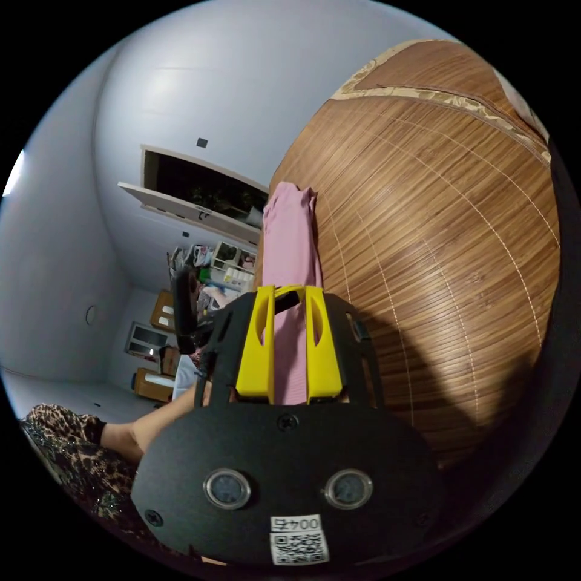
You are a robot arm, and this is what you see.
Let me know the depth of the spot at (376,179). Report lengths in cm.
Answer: approx. 23.2 centimetres
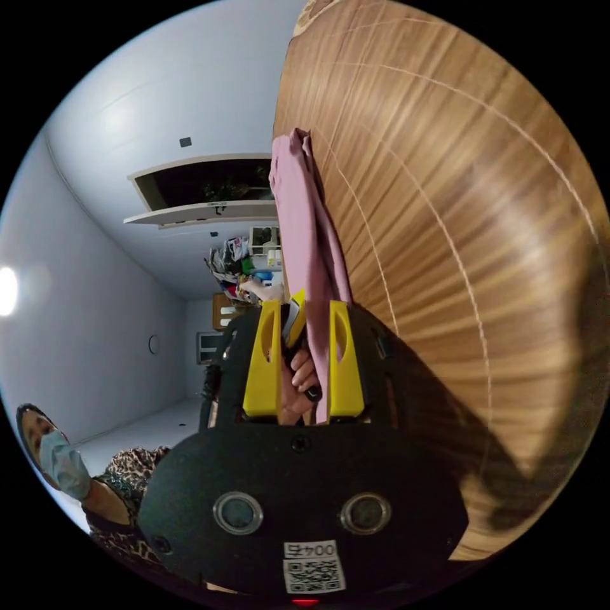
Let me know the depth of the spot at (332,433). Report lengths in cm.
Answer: approx. 4.8 centimetres
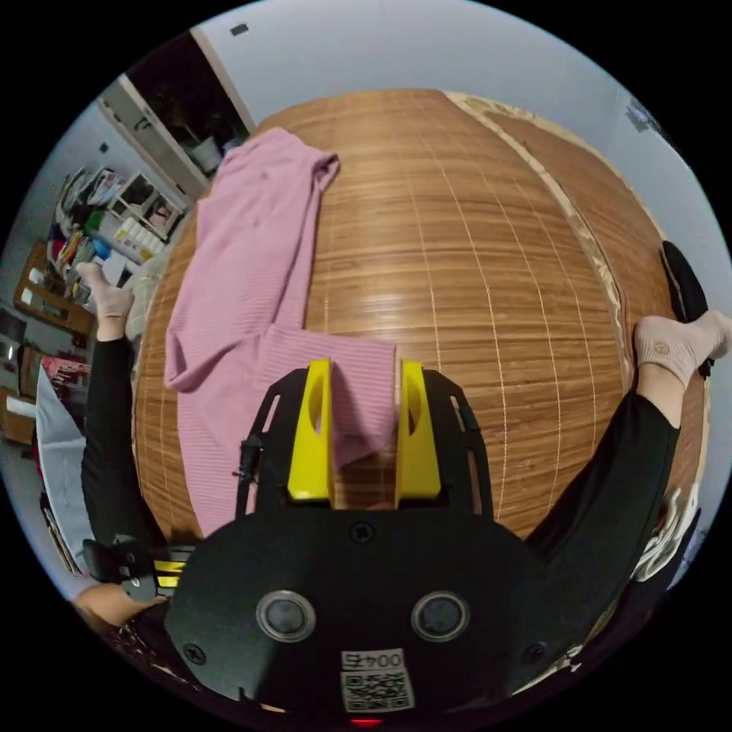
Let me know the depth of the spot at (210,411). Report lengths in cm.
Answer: approx. 20.6 centimetres
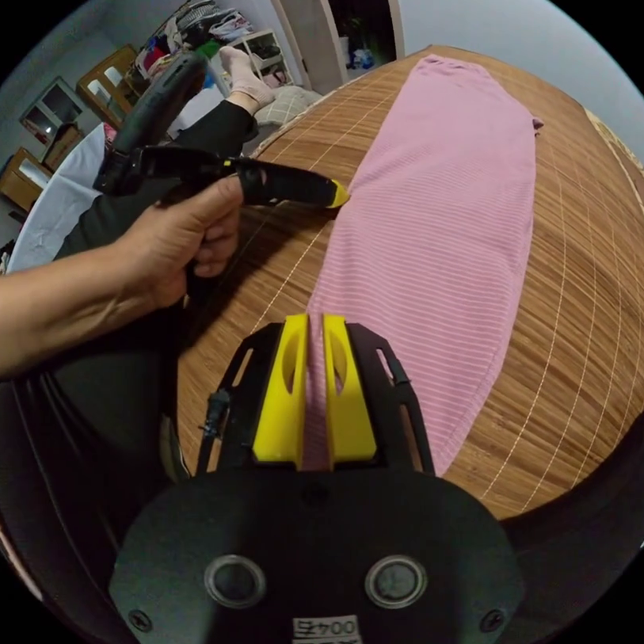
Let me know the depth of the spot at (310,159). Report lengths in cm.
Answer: approx. 26.4 centimetres
